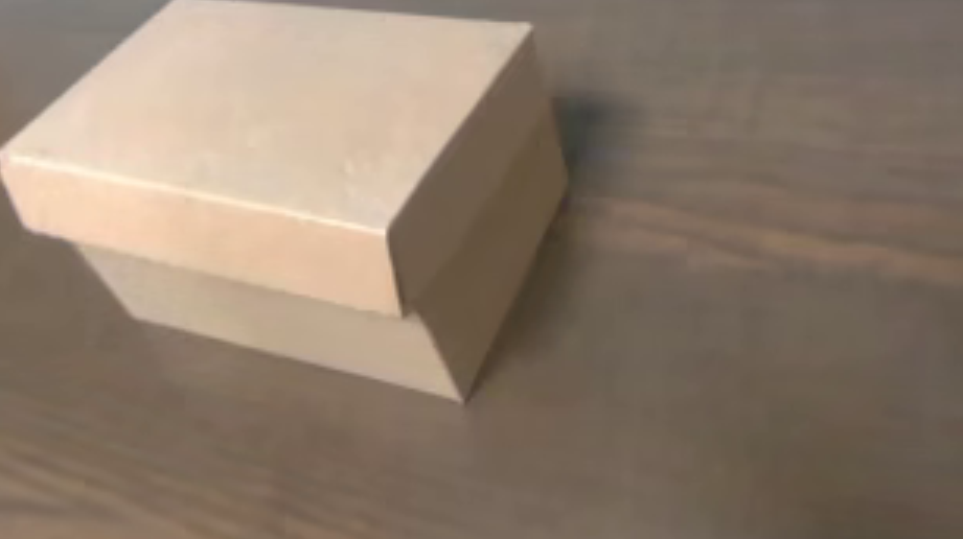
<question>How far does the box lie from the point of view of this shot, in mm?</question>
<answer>roughly 387 millimeters</answer>
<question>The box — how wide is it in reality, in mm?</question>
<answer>roughly 223 millimeters</answer>
